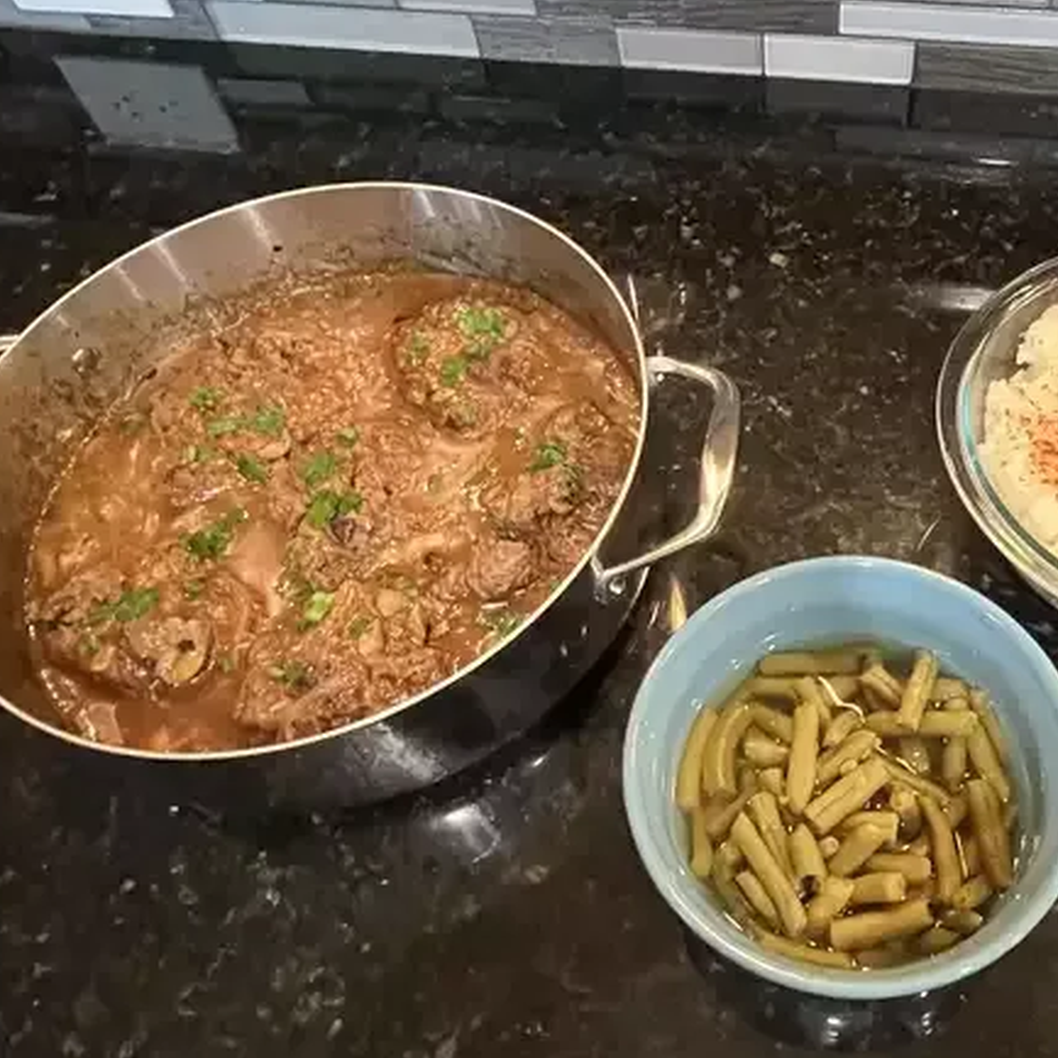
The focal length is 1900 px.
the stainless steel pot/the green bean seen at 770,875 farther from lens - the stainless steel pot
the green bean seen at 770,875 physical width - 9mm
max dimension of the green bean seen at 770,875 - 50mm
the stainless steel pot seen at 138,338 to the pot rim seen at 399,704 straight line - 267mm
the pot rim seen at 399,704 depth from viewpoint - 689mm
